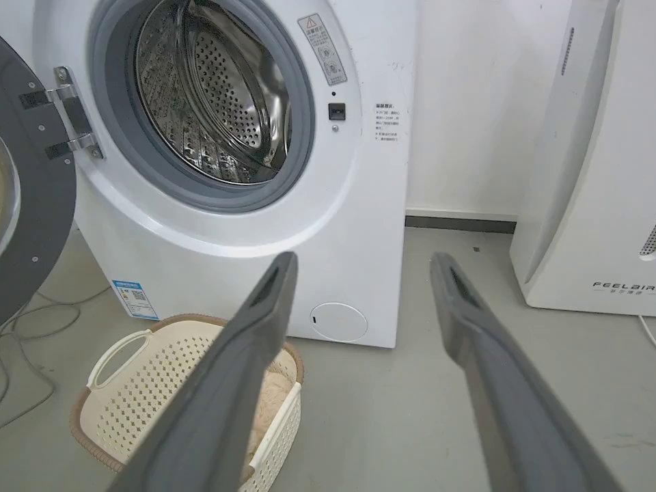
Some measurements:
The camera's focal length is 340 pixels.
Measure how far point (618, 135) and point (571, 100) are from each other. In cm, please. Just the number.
10.5
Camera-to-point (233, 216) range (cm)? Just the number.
58.6
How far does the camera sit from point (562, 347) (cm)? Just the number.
65.8
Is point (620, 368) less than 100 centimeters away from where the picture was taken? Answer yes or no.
yes
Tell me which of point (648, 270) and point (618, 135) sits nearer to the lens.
point (618, 135)
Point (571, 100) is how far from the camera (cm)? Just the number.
54.0
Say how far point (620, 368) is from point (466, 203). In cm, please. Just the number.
55.3
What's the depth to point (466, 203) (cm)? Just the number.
98.0
